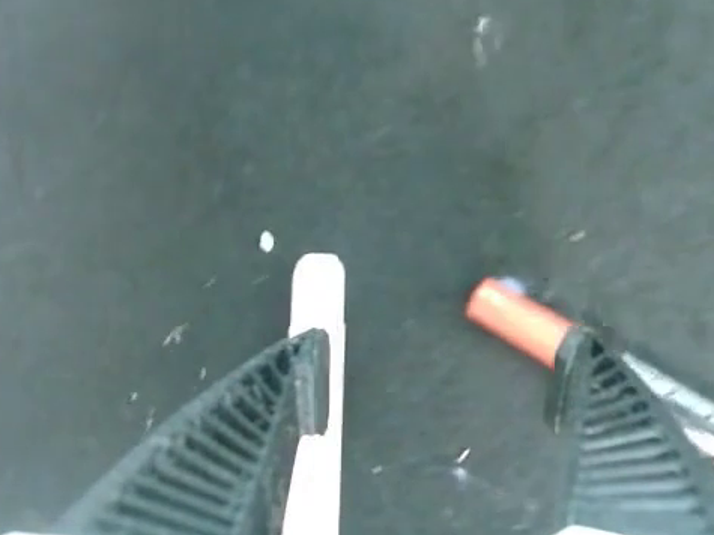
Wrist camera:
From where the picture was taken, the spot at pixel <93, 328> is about 6.7 in away.
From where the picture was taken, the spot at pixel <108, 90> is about 6.6 in away.
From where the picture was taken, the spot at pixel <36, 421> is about 6.9 in away.
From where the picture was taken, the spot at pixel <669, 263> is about 5.9 in away.
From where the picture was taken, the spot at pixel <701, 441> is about 5.7 in away.
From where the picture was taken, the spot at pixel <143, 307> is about 6.6 in away.
